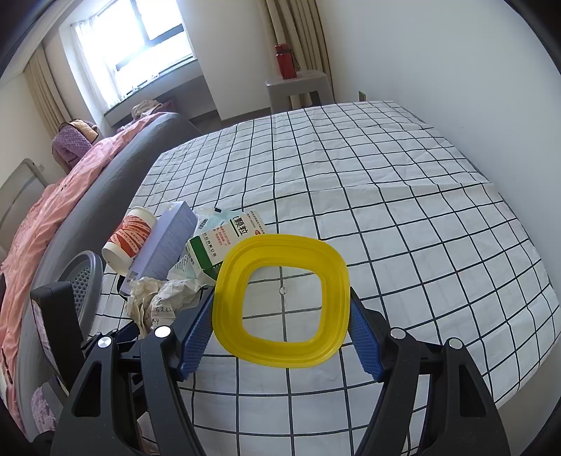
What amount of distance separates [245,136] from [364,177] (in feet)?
1.027

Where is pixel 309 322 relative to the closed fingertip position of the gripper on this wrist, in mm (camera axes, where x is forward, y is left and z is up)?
(52, -25, -42)

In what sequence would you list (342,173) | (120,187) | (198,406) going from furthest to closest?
(120,187)
(342,173)
(198,406)

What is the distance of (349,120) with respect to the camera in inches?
16.44

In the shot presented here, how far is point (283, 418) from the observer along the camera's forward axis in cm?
12.8

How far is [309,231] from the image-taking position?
0.249m

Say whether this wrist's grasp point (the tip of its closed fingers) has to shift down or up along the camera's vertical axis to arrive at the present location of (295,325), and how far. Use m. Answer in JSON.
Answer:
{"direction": "down", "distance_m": 0.045}

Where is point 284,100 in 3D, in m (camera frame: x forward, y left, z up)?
(0.819, -0.016, 0.594)

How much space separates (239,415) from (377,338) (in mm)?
151

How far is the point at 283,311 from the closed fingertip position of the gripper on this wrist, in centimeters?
7.4

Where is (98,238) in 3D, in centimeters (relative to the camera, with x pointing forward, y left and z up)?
(47.9, 55.1, -1.1)

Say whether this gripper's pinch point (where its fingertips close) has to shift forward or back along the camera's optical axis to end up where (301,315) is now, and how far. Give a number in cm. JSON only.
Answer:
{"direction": "forward", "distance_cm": 5.9}

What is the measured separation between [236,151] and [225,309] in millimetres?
393

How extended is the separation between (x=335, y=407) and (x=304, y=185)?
265 mm

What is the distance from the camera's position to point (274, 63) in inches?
50.98

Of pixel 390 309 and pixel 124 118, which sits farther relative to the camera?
pixel 124 118

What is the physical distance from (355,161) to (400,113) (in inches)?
10.93

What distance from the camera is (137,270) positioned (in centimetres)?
21.3

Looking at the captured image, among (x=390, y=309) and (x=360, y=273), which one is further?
(x=360, y=273)

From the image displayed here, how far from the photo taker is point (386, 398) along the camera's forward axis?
42 millimetres

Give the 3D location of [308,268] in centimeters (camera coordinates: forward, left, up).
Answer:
(11.9, -1.5, -1.9)

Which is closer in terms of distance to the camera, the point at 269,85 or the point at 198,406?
the point at 198,406

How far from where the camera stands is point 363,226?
0.235 metres

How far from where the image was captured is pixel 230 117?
1.799 meters

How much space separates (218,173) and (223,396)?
0.357 metres

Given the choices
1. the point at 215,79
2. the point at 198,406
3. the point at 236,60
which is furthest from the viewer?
the point at 215,79

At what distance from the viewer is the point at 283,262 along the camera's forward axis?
12.1cm
